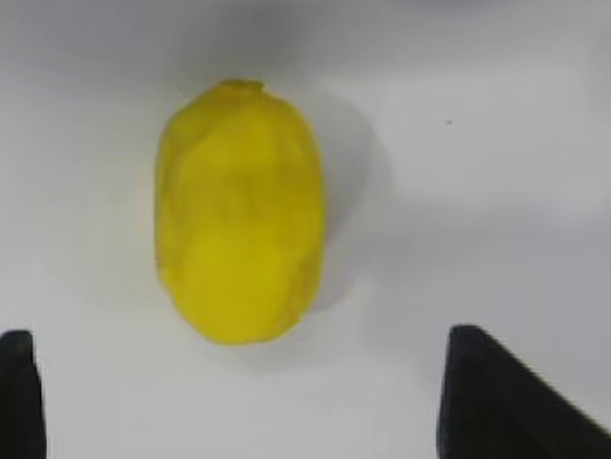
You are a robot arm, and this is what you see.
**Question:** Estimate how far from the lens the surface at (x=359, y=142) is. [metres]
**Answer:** Roughly 0.257 m.

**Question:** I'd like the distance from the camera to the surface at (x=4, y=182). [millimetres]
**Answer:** Roughly 234 mm.

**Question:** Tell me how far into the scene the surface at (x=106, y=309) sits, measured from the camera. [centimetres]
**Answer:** Roughly 24.3 cm.

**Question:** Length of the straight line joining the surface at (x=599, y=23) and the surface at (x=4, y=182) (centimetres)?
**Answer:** Roughly 18.8 cm.

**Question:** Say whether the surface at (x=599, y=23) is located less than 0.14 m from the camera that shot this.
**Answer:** No.

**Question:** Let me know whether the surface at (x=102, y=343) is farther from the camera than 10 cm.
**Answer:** Yes.

